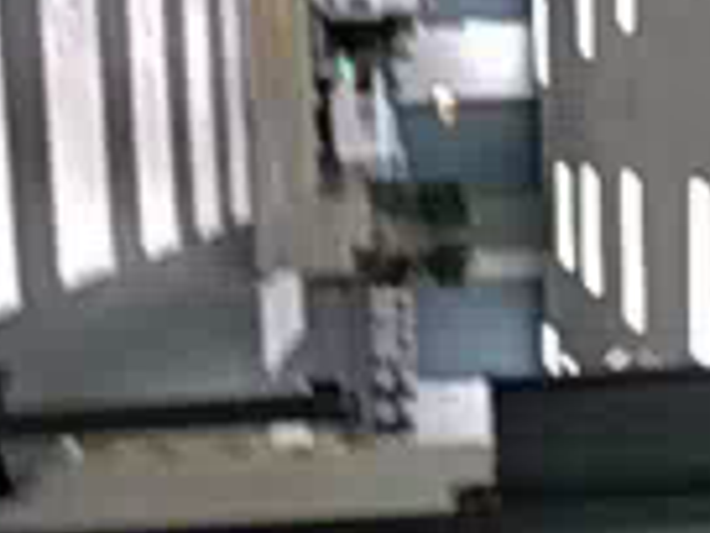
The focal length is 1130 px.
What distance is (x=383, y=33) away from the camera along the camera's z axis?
412.93 inches

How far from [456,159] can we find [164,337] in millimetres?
9178

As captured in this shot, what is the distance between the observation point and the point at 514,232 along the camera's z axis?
1337.5 centimetres

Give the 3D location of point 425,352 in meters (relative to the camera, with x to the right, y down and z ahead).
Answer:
(0.885, 1.038, 13.674)

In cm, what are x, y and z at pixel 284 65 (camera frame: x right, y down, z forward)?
(-44.7, -133.7, 754.9)

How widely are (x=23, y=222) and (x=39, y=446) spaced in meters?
0.617

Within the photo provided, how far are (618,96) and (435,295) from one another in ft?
15.974

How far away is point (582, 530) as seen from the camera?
164.6 cm

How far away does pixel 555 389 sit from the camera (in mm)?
1737

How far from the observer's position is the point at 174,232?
15.745 feet

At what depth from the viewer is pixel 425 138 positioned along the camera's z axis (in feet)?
43.967

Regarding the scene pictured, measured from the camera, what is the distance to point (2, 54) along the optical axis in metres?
2.968

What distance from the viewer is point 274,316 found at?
7.494m

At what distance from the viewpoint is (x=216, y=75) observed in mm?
5795

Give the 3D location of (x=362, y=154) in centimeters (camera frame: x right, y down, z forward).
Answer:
(9.2, -97.3, 978.6)
